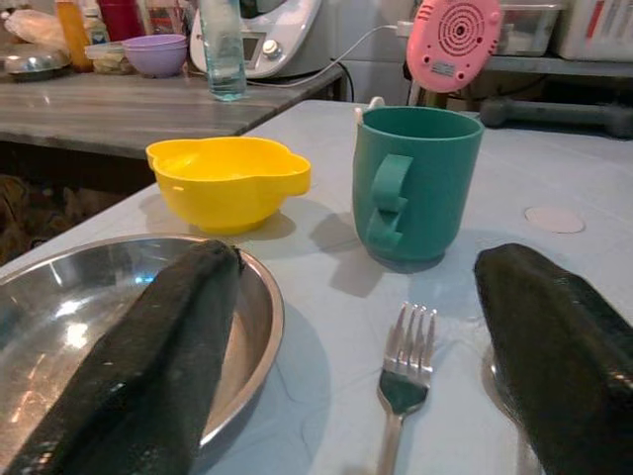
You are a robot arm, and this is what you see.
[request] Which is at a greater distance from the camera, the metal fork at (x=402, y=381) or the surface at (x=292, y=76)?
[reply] surface at (x=292, y=76)
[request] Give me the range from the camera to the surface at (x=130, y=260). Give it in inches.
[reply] 9.3
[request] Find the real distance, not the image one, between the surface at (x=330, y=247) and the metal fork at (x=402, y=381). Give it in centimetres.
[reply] 12.8
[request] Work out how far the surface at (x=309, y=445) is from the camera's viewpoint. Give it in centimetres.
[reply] 16.5
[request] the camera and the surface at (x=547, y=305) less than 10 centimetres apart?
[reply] yes
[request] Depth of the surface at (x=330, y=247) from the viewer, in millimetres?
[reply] 300
